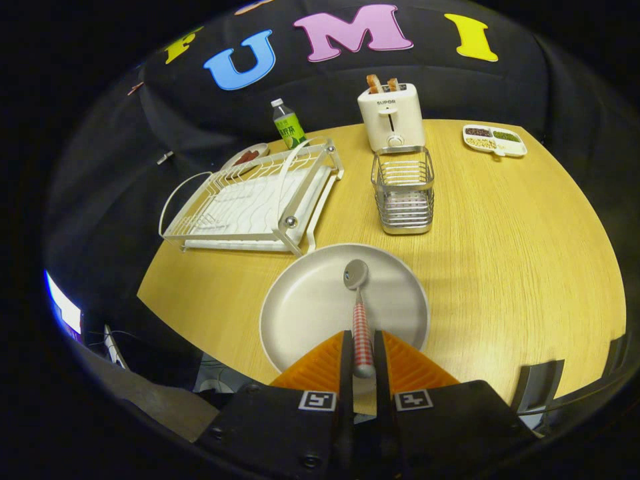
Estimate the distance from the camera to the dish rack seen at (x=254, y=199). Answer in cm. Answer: 47.8 cm
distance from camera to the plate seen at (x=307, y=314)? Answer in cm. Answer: 25.5 cm
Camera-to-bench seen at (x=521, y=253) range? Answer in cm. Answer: 18.7 cm
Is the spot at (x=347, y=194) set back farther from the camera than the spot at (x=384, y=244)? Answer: yes
